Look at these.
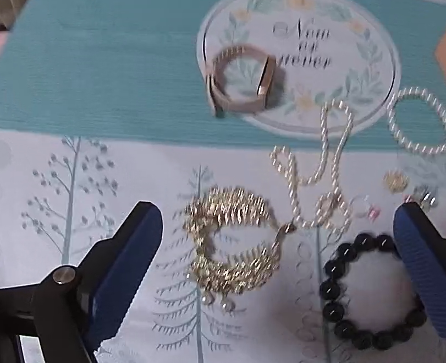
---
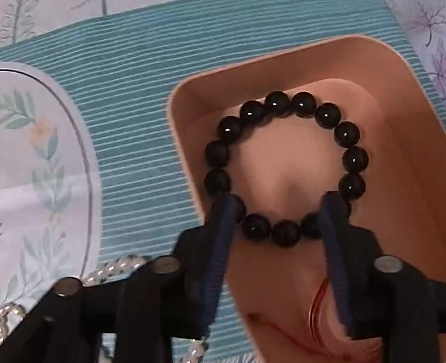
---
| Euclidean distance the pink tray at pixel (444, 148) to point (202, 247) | 0.135 meters |
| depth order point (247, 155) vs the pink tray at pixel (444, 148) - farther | point (247, 155) |
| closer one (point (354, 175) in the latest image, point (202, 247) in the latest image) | point (202, 247) in the latest image |
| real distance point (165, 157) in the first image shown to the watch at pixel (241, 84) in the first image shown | 0.096 meters |
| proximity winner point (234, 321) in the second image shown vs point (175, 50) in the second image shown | point (234, 321) in the second image shown |
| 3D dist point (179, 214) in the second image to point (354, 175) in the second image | 0.098 meters |
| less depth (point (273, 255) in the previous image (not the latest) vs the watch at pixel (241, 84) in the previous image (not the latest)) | point (273, 255) in the previous image (not the latest) |
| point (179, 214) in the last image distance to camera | 0.185 meters |
